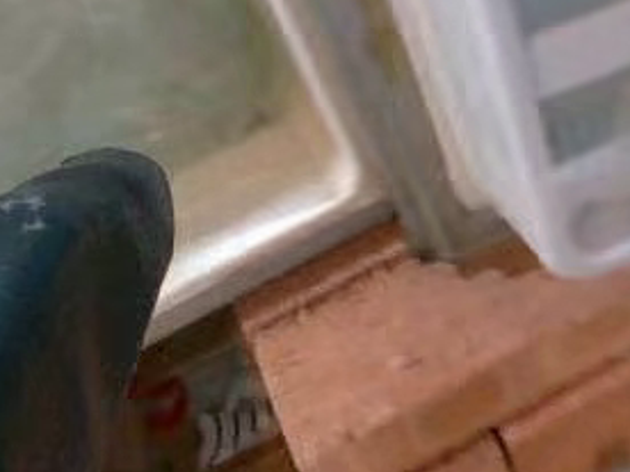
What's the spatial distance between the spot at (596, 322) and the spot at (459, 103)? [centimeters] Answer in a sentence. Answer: Measured point to point, the spot at (596, 322) and the spot at (459, 103) are 17.9 centimeters apart.
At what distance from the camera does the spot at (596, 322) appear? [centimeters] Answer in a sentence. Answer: The estimated depth of the spot at (596, 322) from the camera is 46.8 centimeters.
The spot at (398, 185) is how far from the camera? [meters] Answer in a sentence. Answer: The range from the camera to the spot at (398, 185) is 0.444 meters.
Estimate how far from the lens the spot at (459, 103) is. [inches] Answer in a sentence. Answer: The z-distance from the camera to the spot at (459, 103) is 13.5 inches.
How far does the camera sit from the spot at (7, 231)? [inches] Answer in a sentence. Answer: The range from the camera to the spot at (7, 231) is 3.0 inches.
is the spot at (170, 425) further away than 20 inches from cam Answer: yes
